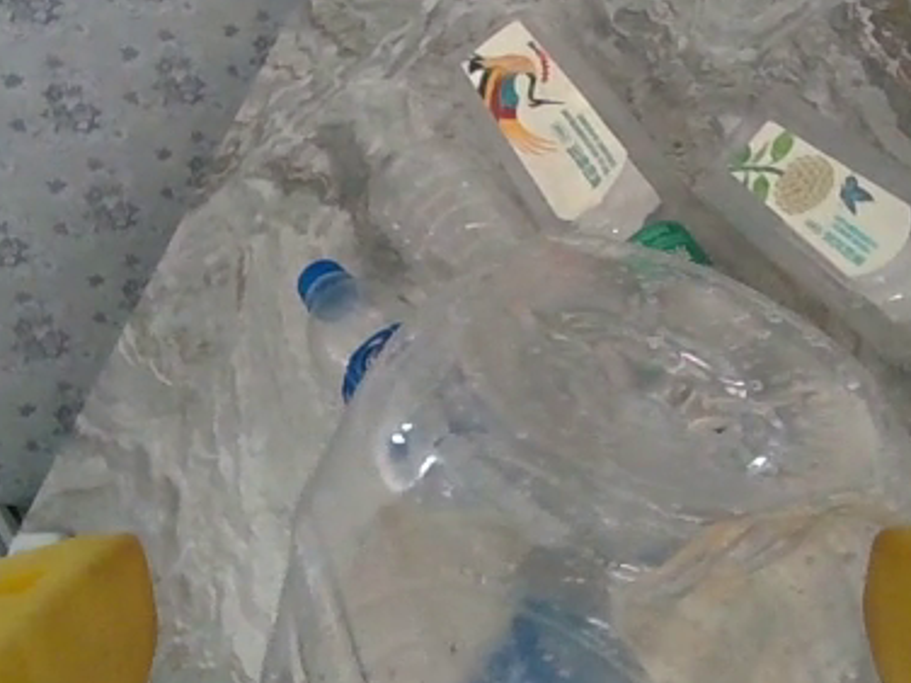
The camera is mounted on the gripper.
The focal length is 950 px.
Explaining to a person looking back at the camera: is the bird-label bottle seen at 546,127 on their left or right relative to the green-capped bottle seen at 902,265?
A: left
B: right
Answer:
B
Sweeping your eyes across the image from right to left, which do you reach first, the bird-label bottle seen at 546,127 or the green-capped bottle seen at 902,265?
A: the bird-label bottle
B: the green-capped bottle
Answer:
B
